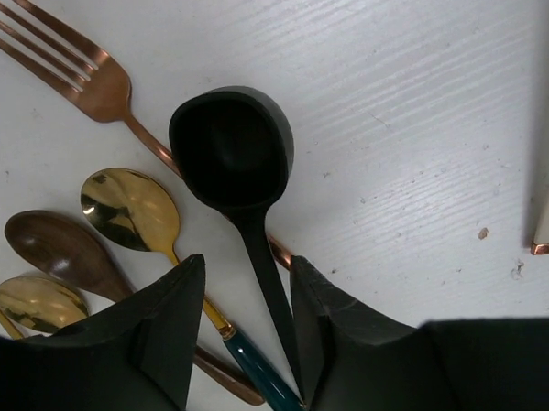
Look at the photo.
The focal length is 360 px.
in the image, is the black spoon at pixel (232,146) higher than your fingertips Yes.
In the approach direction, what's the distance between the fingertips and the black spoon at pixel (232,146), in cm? 3.2 centimetres.
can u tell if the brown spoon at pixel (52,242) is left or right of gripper Left.
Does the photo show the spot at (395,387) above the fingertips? No.
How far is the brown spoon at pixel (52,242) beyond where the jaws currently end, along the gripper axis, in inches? 0.7 inches.
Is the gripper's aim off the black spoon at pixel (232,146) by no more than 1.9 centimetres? No.
